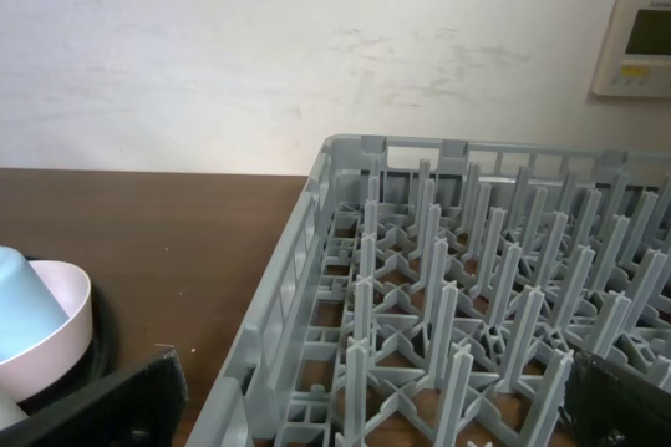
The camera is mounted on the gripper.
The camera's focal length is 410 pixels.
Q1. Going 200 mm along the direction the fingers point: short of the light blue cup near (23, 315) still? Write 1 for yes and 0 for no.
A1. 0

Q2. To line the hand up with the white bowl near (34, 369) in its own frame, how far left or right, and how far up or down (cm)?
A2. Left by 22.4 cm, then down by 12.5 cm.

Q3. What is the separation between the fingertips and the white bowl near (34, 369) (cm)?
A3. 28.6 cm.

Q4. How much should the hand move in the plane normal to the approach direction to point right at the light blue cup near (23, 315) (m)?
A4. Left by 0.231 m, then down by 0.093 m.

